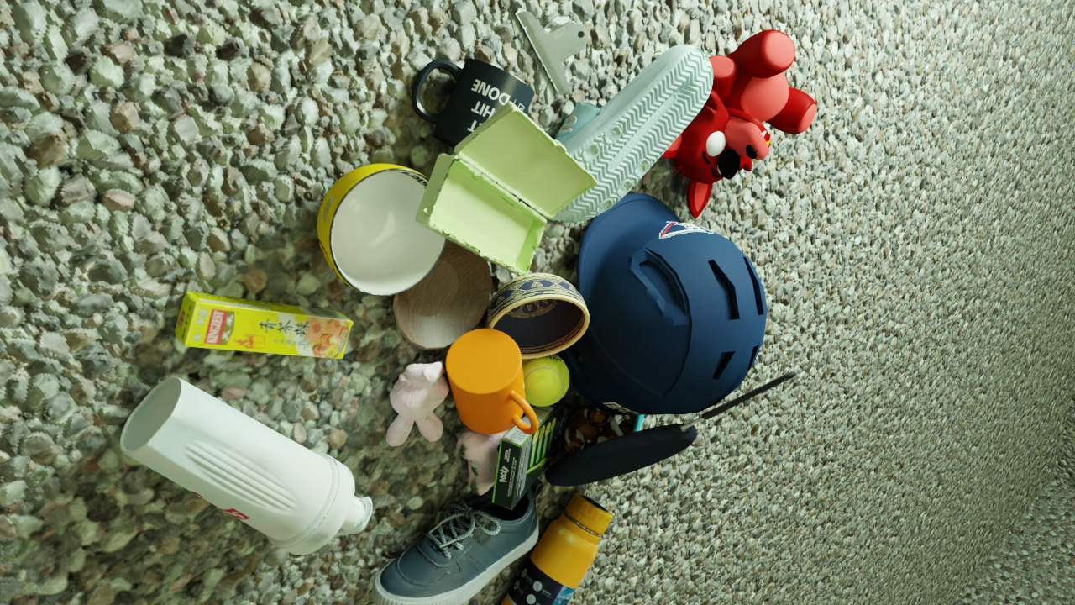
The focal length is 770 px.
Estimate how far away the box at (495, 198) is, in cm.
73.0
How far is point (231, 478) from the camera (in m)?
0.65
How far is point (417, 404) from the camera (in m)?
0.79
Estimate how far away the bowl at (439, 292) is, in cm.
78.8
